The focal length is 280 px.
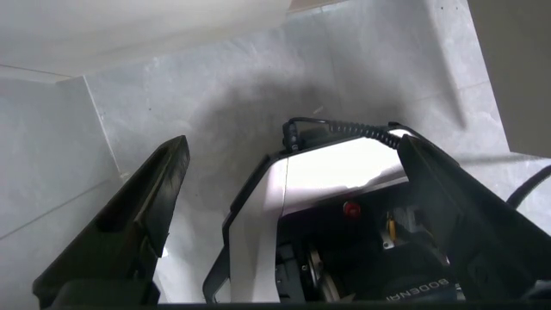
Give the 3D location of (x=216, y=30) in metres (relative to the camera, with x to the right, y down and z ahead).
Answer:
(-0.089, -0.198, 0.433)

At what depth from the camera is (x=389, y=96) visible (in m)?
0.682

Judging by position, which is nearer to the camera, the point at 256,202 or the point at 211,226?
the point at 256,202

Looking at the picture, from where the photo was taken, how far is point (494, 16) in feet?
1.691

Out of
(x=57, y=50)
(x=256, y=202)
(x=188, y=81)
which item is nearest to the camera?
(x=57, y=50)

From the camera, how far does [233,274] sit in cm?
49.3

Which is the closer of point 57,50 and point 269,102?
point 57,50

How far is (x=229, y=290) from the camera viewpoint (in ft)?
1.741

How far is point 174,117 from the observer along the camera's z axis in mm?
628

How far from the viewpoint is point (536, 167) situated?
2.571 ft

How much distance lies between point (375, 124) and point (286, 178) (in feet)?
1.157

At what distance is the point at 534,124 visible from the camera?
544 millimetres

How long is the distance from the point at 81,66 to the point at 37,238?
260mm

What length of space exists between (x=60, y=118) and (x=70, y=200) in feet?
0.478

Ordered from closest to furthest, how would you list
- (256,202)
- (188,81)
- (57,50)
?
(57,50) → (256,202) → (188,81)

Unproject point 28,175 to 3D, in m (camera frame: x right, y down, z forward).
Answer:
(-0.352, 0.024, 0.400)

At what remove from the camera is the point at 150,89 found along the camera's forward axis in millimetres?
607

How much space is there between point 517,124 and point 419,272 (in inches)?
14.97

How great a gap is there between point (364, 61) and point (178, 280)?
0.712m

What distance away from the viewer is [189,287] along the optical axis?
0.729 metres

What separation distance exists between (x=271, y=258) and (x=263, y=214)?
0.262ft

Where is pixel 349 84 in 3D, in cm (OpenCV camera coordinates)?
(18.0, -17.5, 66.6)

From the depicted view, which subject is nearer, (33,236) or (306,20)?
(33,236)
